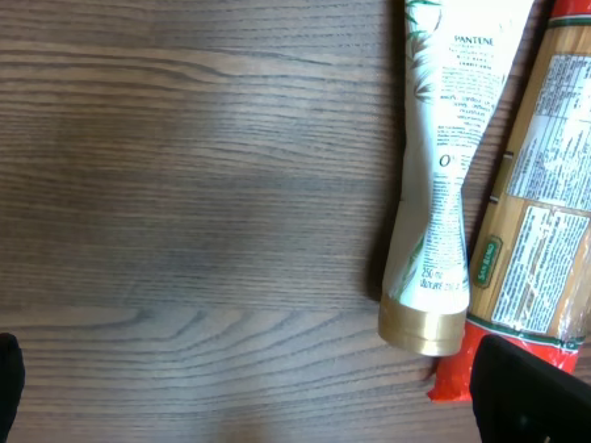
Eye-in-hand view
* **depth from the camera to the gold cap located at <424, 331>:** 9.2 inches
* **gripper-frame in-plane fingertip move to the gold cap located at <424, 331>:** Right 4.0 inches / down 3.6 inches
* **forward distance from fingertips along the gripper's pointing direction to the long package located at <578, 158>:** 6.1 inches
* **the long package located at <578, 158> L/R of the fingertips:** Right
